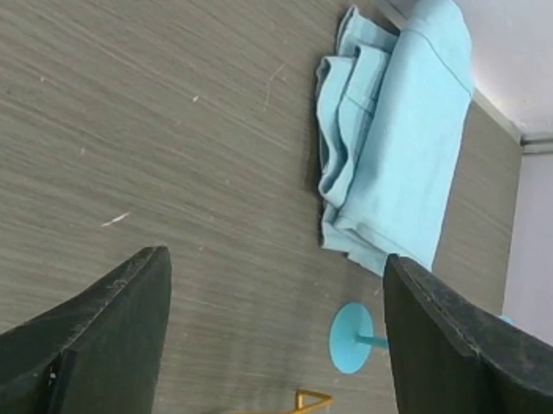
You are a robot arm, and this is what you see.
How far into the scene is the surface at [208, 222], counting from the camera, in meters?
0.521 meters
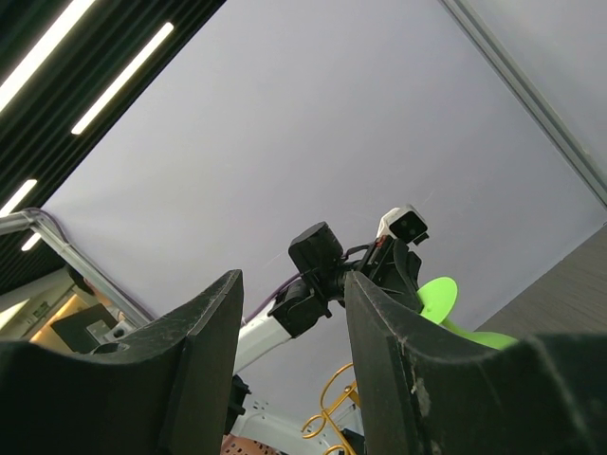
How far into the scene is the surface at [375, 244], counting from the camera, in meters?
0.493 meters
